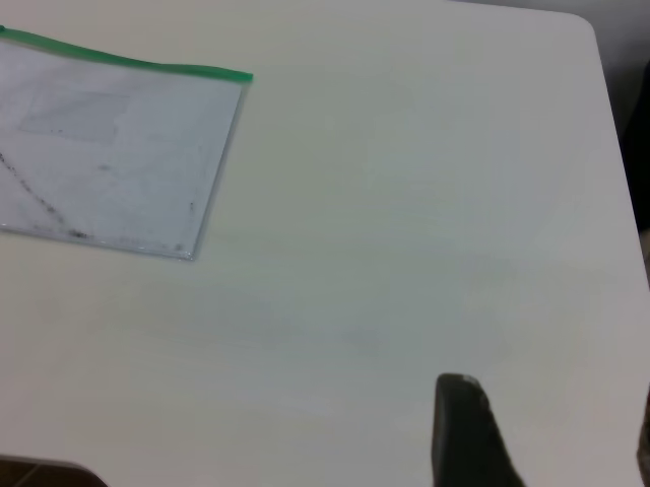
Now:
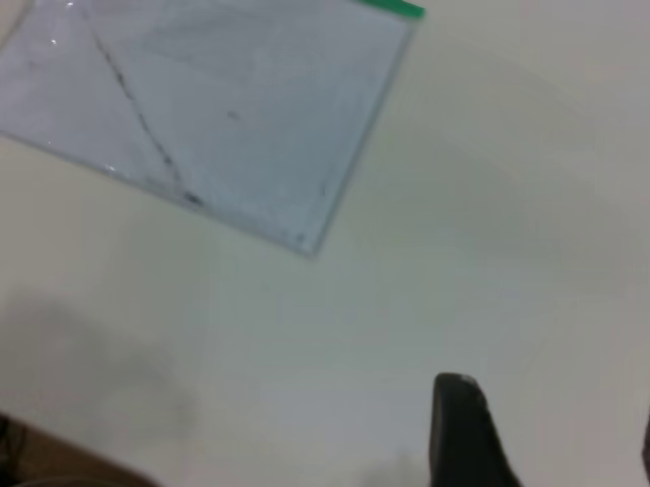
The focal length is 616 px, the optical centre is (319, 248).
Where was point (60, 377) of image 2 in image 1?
out of view
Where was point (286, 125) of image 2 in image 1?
[152, 167]
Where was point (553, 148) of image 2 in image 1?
[367, 153]
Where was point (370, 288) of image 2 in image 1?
[244, 275]
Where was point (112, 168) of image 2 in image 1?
[0, 224]
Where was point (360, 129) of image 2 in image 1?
[214, 162]
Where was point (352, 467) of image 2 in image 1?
[254, 415]
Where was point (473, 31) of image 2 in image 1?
[290, 84]
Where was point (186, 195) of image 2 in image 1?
[70, 232]
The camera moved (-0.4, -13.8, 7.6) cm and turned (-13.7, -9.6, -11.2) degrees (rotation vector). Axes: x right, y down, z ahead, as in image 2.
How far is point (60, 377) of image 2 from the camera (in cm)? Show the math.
Same point in image 1: out of view, so can't triangulate
Depth ≈ 43.6 cm
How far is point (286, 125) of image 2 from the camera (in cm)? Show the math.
Same point in image 1: (152, 167)
Lens distortion: small
With the camera's turn undone = (152, 167) rotated by (13.7, 9.6, 11.2) degrees = (285, -8)
Parallax in y = -8 - 125 = -133 px
Pixels from centre = -8 - 248 = -256 px
Depth = (focal length · move down - pixels from centre · move ahead) / parallax = (616 · (-13.8) - (-256) · 7.6) / (-133) = (-8500.8 - (-1945.6)) / (-133) = -6555.2 / (-133) = 49.3 cm
